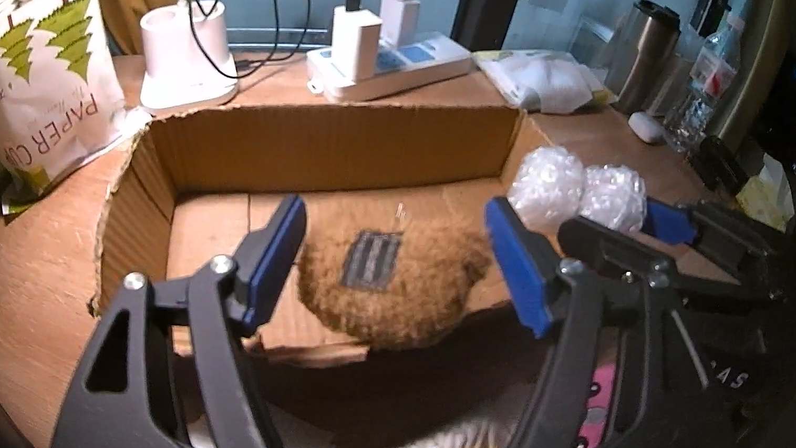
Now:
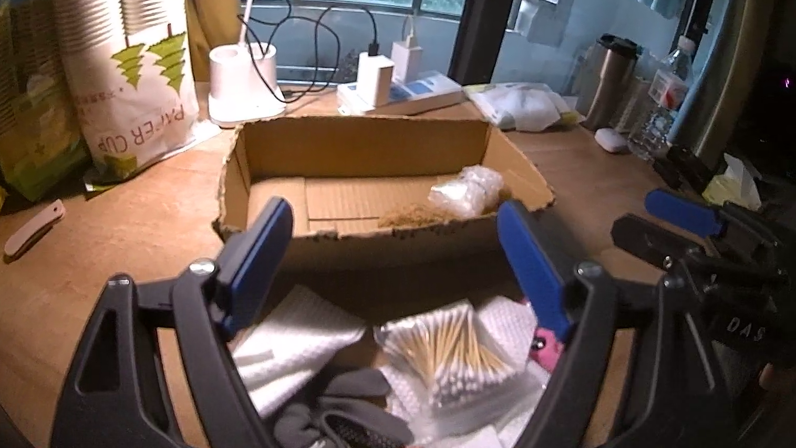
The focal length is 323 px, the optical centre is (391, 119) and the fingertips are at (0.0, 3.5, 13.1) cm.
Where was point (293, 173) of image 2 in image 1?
[234, 187]
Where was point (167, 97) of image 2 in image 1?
[70, 86]
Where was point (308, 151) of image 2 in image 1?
[252, 155]
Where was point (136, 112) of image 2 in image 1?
[34, 113]
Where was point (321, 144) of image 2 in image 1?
[266, 146]
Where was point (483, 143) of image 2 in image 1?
[509, 138]
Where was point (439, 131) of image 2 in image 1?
[446, 122]
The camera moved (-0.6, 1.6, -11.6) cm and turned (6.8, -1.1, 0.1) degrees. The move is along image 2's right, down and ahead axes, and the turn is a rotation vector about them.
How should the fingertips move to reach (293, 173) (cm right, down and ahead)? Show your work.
Same point in image 1: (234, 187)
Lens distortion: too large to triangulate
Depth ≈ 30.8 cm
Right of the camera ≈ -9.7 cm
Down from the camera ≈ 5.3 cm
Offset = (right, down, depth) - fingertips = (-9.7, 5.3, 30.8) - (0.0, 3.5, 13.1) = (-9.7, 1.8, 17.7) cm
Between the fingers? no
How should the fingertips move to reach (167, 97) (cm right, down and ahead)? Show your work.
Same point in image 1: (70, 86)
Lens distortion: too large to triangulate
Depth ≈ 26.8 cm
Right of the camera ≈ -22.5 cm
Down from the camera ≈ -2.3 cm
Offset = (right, down, depth) - fingertips = (-22.5, -2.3, 26.8) - (0.0, 3.5, 13.1) = (-22.5, -5.8, 13.7) cm
Between the fingers? no
